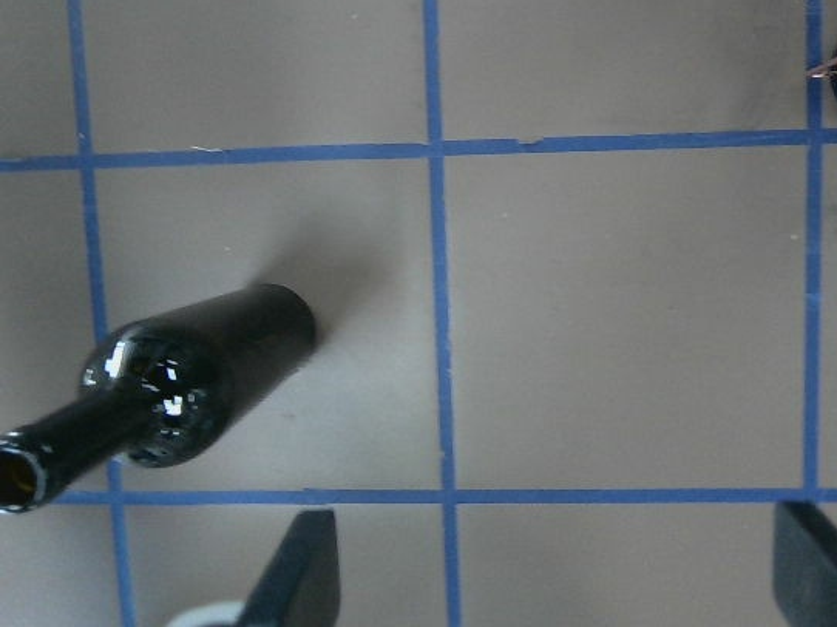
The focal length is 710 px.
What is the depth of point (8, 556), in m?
0.520
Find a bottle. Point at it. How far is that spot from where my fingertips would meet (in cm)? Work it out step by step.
Where the fingertips would meet: at (551, 520), depth ≈ 16.0 cm
Bottle: at (166, 383), depth ≈ 32.2 cm
Ahead = object depth − fingertip depth = 32.2 − 16.0 = 16.2 cm
Right of the fingertips ≈ -16.4 cm
Down from the fingertips ≈ 0.0 cm
Straight-line distance = √(ahead² + right² + down²) = √(16.2² + (-16.4)² + 0.0²) = 23.1 cm
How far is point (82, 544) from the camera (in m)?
0.515
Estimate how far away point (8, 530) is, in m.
0.518
